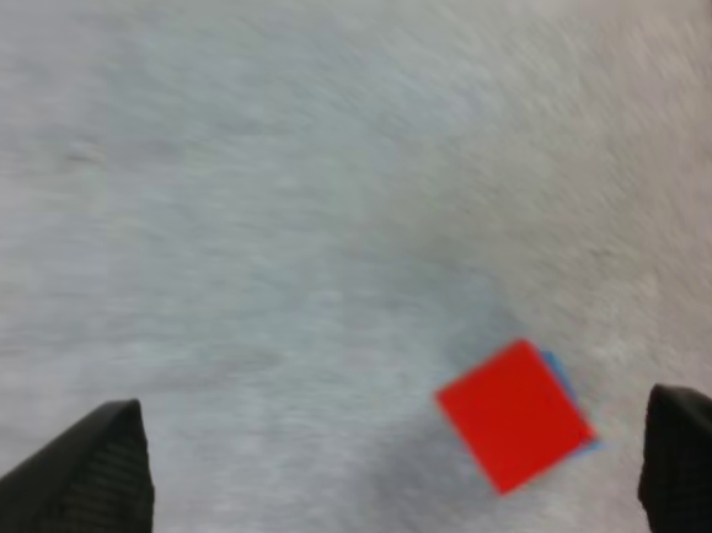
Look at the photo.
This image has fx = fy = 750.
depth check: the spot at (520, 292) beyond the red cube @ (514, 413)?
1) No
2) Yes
2
